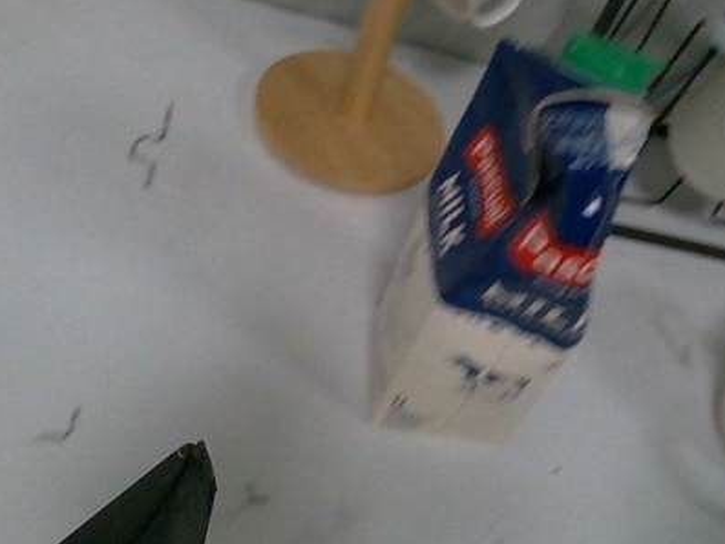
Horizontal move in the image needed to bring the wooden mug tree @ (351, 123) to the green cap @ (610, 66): right.
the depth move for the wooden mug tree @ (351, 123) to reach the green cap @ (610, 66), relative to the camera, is closer
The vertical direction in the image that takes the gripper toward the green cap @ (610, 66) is up.
